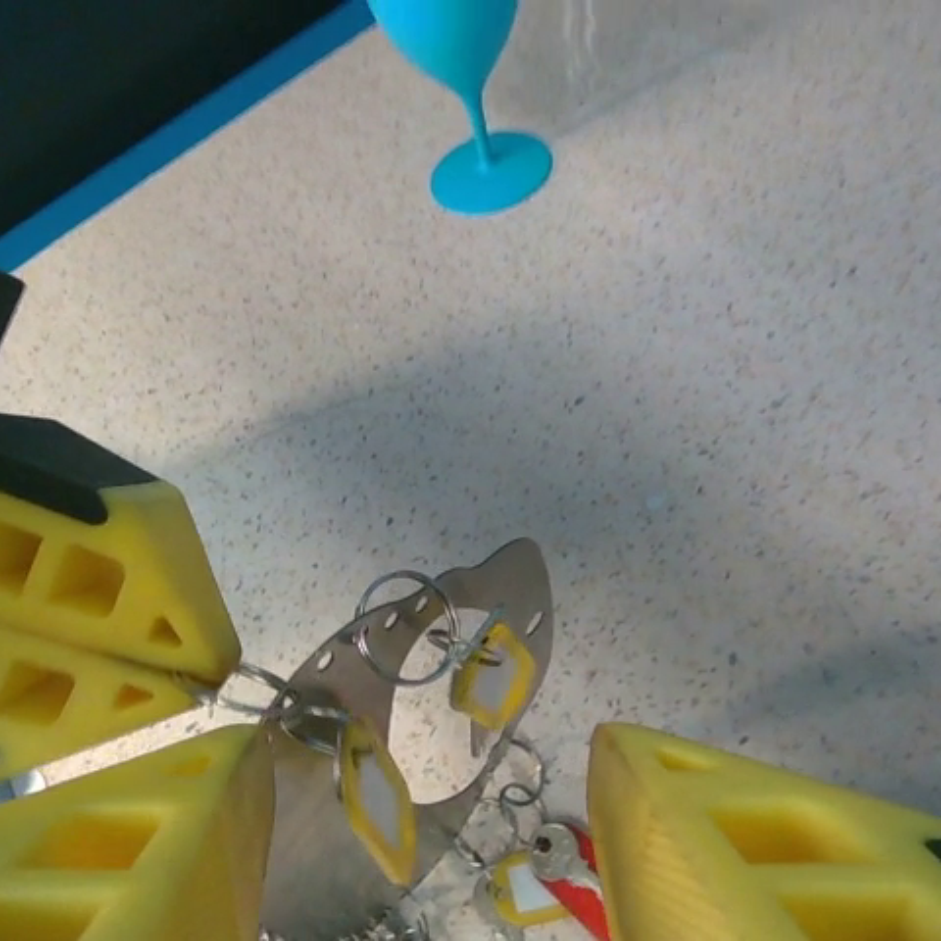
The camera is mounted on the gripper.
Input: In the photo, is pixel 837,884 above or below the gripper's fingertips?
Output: Below.
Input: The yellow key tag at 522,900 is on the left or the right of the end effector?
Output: Right.
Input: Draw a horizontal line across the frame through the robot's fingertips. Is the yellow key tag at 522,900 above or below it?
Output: Below.
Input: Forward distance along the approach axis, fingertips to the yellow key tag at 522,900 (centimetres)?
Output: 10 centimetres.
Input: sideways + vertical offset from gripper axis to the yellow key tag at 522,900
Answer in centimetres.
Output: Right by 3 centimetres, down by 17 centimetres.
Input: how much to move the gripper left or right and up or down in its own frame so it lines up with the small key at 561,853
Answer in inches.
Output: Right by 2 inches, down by 6 inches.
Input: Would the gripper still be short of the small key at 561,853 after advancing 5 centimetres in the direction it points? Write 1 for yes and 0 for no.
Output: 1
